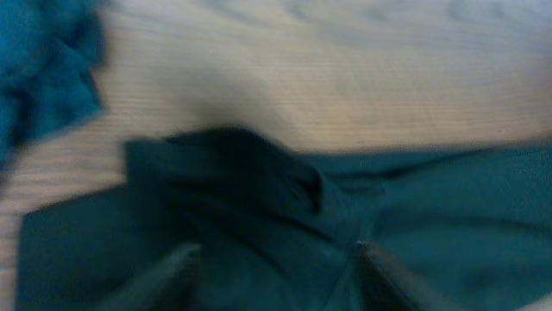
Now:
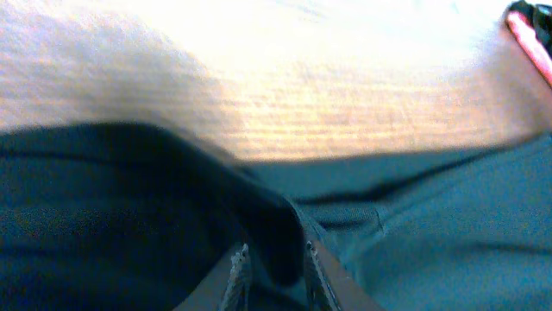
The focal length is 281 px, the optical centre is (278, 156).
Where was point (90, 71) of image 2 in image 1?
[198, 92]
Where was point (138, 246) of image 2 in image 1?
[228, 196]
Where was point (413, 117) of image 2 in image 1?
[434, 117]
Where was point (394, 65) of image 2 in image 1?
[419, 73]
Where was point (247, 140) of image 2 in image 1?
[295, 134]
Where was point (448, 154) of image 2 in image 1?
[466, 147]
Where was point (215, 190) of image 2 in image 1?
[272, 166]
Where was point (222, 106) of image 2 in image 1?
[276, 111]
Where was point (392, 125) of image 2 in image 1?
[412, 124]
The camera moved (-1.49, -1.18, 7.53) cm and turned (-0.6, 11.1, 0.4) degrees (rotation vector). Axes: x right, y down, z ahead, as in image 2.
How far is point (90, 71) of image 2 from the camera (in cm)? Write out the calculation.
Same point in image 1: (198, 92)
Lens distortion: small
With the camera's turn undone = (198, 92) rotated by (0.6, -11.1, -0.4) degrees = (134, 84)
Shift in x = 134 − 90 = 44 px
Pixels from centre = 134 − 278 = -144 px
Depth = (focal length × move right − pixels from centre × move ahead) / shift = (281 × (-1.49) − (-144) × 7.53) / 44 = (-418.69 − (-1084.32)) / 44 = 665.63 / 44 = 15.1 cm
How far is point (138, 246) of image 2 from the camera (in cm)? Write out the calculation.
Same point in image 1: (228, 196)
Lens distortion: small
With the camera's turn undone = (228, 196) rotated by (0.6, -11.1, -0.4) degrees = (169, 196)
Shift in y = 196 − 246 = -50 px
Pixels from centre = 196 − 156 = 40 px
Depth = (focal length × move down − pixels from centre × move ahead) / shift = (281 × (-1.18) − 40 × 7.53) / (-50) = (-331.58 − 301.2) / (-50) = -632.78 / (-50) = 12.7 cm
